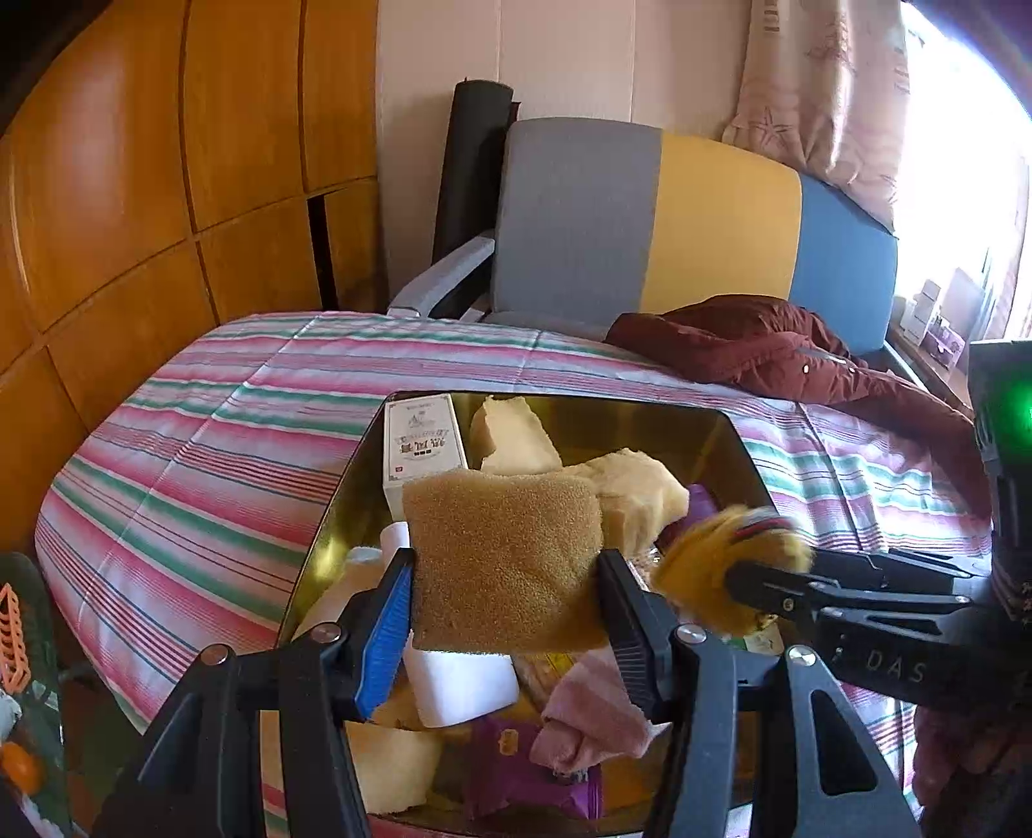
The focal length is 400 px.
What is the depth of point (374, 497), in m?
0.261
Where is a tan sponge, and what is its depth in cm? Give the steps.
Pixel: (507, 558)
Endpoints: (415, 565), (597, 558)
Size in the image = √((597 - 415)² + (565 - 558)²) = 182 px
Actual size ≈ 5.2 cm
Distance = focal length × actual size / size in the image = 400 × 5.2 / 182 = 11.4 cm
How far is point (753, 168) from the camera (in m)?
0.627
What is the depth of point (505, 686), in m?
0.165
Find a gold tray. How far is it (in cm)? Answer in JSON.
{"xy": [581, 413], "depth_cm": 30.1}
